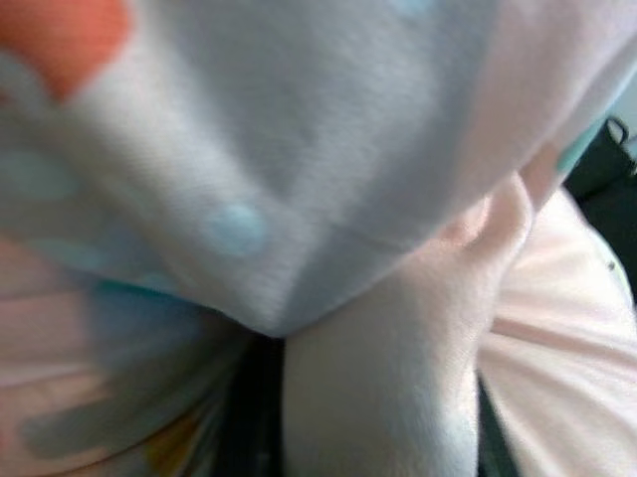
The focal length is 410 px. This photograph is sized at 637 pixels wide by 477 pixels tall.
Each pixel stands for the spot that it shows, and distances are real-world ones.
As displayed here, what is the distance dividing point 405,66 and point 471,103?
14mm

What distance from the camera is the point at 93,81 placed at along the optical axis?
5.8 centimetres

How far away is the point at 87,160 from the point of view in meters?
0.067

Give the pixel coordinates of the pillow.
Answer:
(378, 329)

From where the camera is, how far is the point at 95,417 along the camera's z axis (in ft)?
0.258

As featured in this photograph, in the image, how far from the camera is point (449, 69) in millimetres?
68

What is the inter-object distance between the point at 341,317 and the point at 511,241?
0.101 feet

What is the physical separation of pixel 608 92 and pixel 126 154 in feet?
0.279

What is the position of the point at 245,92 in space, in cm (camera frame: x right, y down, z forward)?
(-1.2, -2.4, 6.7)

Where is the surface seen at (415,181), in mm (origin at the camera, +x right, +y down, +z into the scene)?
(16, -9, 68)

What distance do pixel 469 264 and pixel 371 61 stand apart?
3.6cm

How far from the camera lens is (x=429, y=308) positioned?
62mm

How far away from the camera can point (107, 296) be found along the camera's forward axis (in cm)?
7.8

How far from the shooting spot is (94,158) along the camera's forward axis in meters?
0.066

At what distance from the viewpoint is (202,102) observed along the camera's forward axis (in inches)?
2.58
